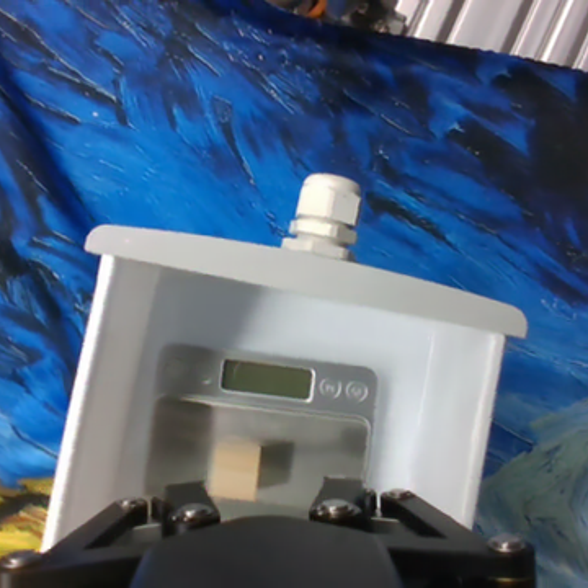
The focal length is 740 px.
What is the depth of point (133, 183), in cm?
46.5
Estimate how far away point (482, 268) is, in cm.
46.2
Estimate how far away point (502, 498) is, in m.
0.46
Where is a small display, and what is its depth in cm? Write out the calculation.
Pixel: (257, 378)
Edges: (223, 374), (311, 385)
Size in the image = √((311 - 223)² + (385 - 374)²) = 89 px
True size ≈ 4.1 cm
Depth = focal length · true size / size in the image = 740 · 4.1 / 89 = 34.1 cm
